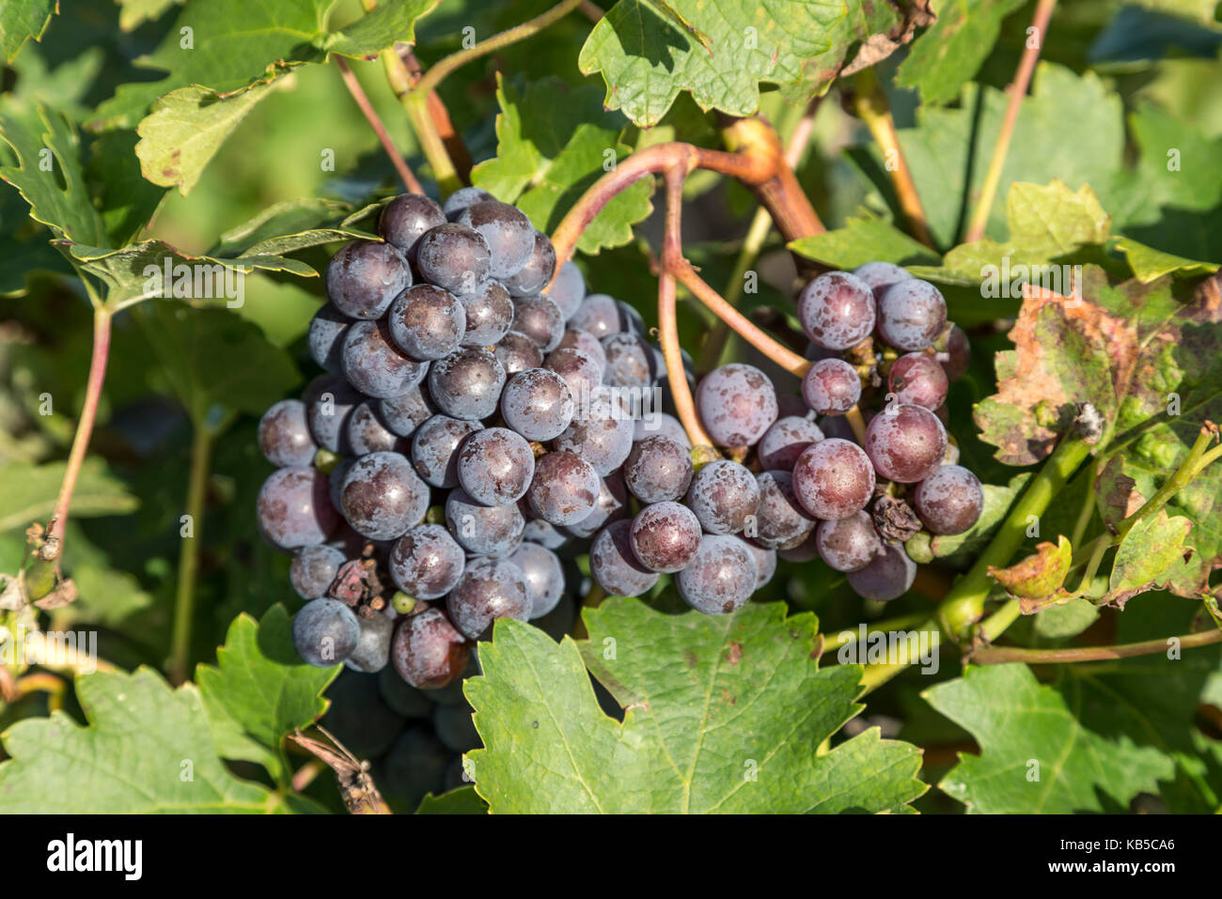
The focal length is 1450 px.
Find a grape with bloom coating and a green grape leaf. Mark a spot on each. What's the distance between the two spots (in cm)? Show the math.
Grape with bloom coating: at (383, 496), depth: about 24.2 cm
Green grape leaf: at (679, 720), depth: about 25.9 cm
Difference in the image plane: about 6.4 cm
Depth difference = 25.9 - 24.2 = 1.7 cm
Distance = sqrt(difference in the image plane^2 + depth difference^2) = sqrt(6.4^2 + 1.7^2) = 6.6 cm
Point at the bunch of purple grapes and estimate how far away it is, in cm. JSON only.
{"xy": [448, 438], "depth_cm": 24.2}
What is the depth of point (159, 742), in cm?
28.4
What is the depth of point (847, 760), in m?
0.257
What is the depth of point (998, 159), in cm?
30.9
